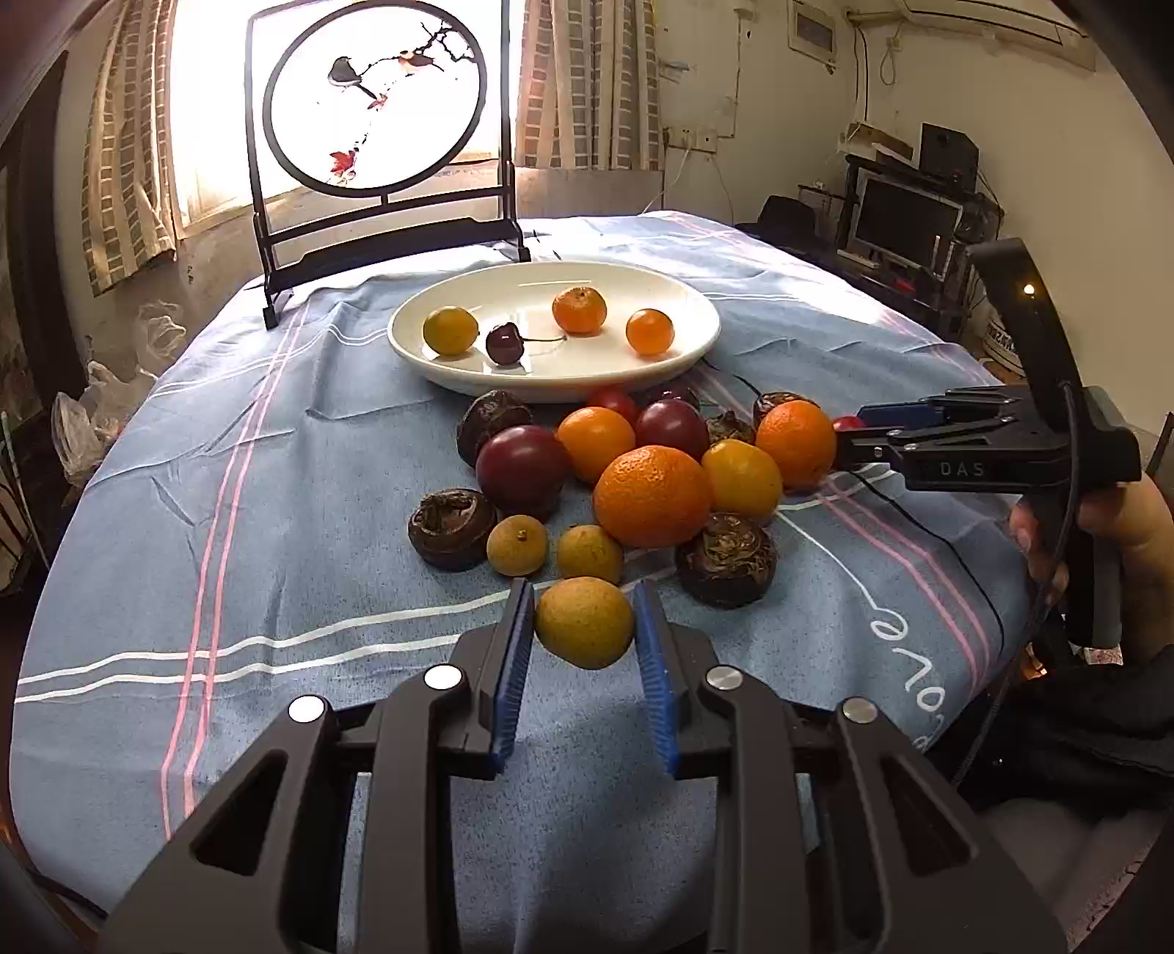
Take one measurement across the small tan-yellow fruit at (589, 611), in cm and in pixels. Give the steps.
Real size ≈ 2.4 cm
Edges: (565, 661), (605, 581)
Size in the image = sqrt((605 - 565)^2 + (661 - 581)^2) = 89 px
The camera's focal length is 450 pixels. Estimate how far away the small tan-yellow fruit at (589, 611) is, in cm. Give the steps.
Depth = focal length * real size / size in the image = 450 * 2.4 / 89 = 12.1 cm
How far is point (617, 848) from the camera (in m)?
0.091
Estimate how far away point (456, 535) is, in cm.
17.7
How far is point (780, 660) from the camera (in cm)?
13.1
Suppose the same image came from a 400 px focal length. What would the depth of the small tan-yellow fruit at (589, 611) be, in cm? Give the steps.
Depth = focal length * real size / size in the image = 400 * 2.4 / 89 = 10.8 cm
